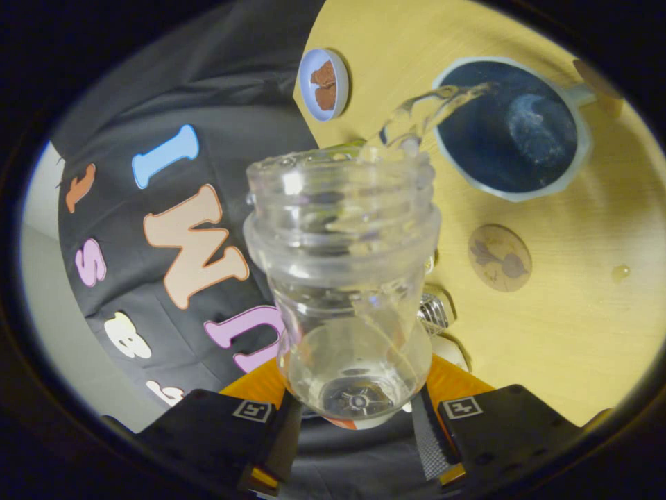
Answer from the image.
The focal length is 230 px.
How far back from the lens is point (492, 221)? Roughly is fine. 20 centimeters
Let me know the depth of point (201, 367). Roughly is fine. 67 centimeters
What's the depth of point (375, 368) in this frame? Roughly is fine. 8 centimeters
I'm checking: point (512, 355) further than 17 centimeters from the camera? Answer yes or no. yes
